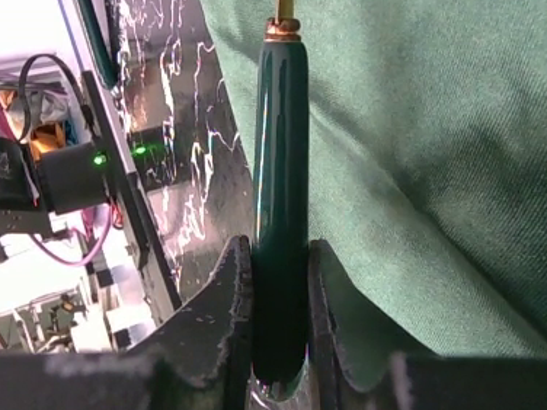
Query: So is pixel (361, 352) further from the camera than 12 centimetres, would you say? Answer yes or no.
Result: no
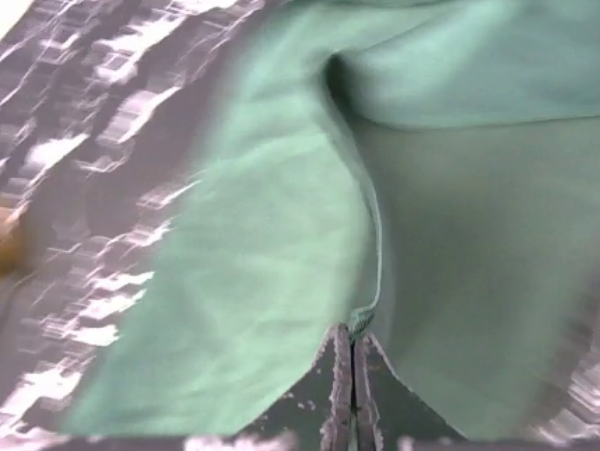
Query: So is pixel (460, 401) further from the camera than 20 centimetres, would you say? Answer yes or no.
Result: yes
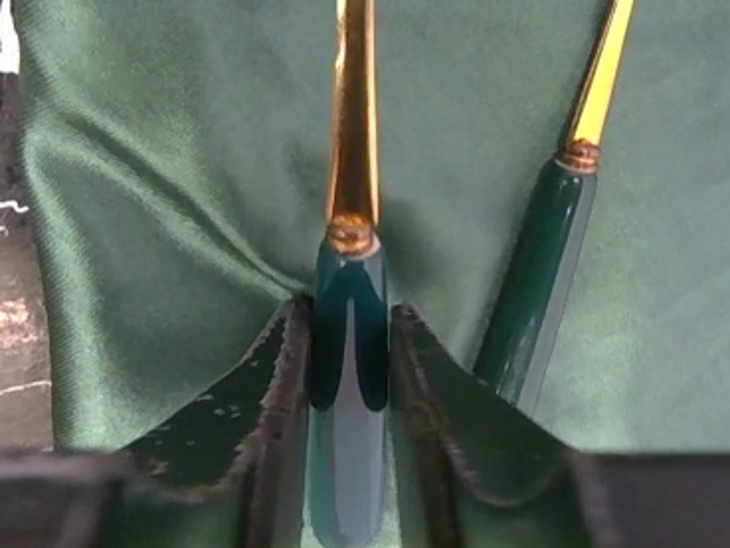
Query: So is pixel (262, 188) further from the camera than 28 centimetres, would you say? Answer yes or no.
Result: no
